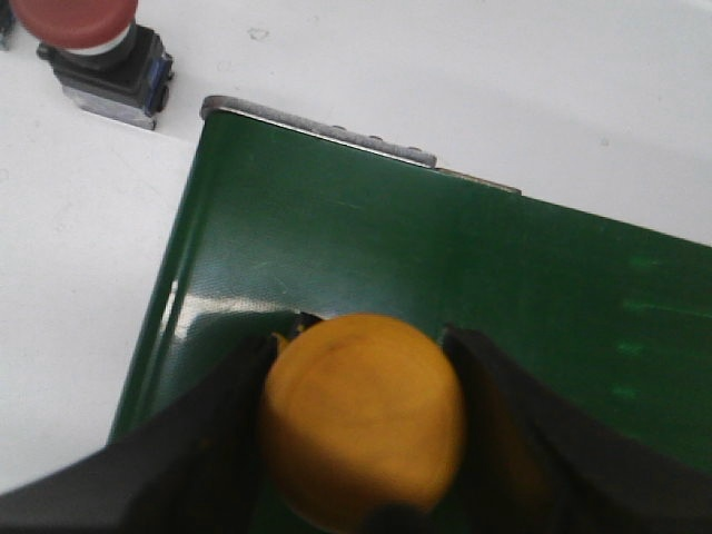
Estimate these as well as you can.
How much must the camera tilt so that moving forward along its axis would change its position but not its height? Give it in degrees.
78°
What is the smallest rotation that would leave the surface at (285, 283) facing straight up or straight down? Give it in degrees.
1°
